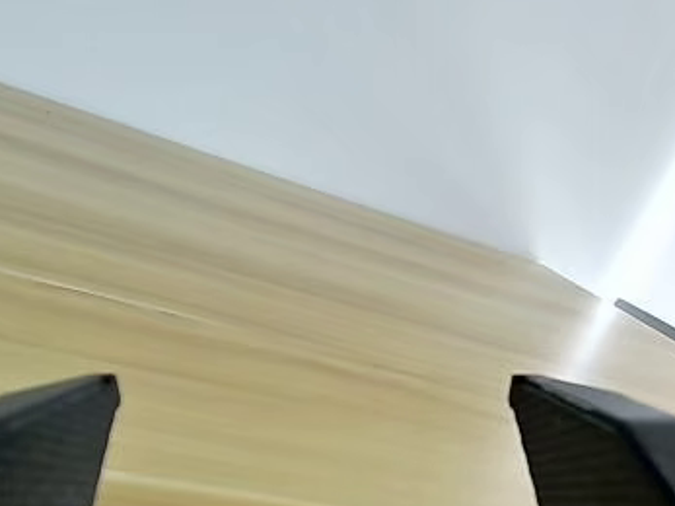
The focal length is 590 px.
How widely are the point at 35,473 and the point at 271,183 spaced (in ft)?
2.013

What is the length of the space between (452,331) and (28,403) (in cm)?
40.1

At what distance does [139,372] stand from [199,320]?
0.218 ft

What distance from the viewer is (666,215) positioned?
841 millimetres

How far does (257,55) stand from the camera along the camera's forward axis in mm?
626

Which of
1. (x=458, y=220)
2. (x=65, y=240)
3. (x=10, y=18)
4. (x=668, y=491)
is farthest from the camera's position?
(x=458, y=220)

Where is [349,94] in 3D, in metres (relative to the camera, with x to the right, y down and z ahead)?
(0.010, -0.165, 0.671)

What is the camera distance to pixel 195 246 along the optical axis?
1.261ft

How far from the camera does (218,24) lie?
605mm

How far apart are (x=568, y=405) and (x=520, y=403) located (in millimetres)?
15

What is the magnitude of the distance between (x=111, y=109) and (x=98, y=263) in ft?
1.144

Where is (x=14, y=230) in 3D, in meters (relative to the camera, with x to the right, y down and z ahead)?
(-0.171, -0.013, 0.301)

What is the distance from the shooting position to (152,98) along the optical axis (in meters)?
0.611

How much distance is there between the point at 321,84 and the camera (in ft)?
2.153

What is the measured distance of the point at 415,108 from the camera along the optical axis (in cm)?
70.1

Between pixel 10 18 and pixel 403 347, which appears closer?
pixel 403 347

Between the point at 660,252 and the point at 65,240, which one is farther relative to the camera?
the point at 660,252

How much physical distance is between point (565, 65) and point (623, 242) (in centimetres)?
24.6

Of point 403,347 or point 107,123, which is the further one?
point 107,123

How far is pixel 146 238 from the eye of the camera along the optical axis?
1.194 ft

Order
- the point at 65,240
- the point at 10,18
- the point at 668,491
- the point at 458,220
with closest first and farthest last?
the point at 668,491 → the point at 65,240 → the point at 10,18 → the point at 458,220

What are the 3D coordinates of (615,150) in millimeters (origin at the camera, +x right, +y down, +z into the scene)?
(332, -118, 799)

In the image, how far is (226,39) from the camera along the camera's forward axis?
612 mm
